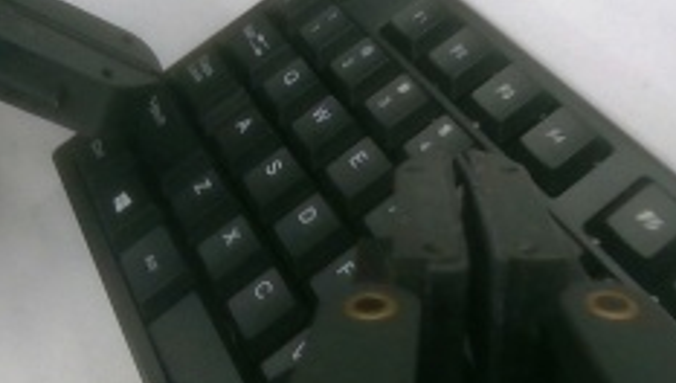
| point 192,207 depth (cm) | 17.4 |
| nearer item, point 56,10 vs point 590,369 | point 590,369 |
| point 172,364 distance from viewpoint (cm) | 15.6 |
| estimated depth of point 503,79 (cm) | 15.7 |
| lens-to-point 335,91 distance (cm) | 18.2 |
| measured distance point 172,364 to point 192,207 (cm) | 4.1 |
| range to point 625,181 (cm) | 13.8 |
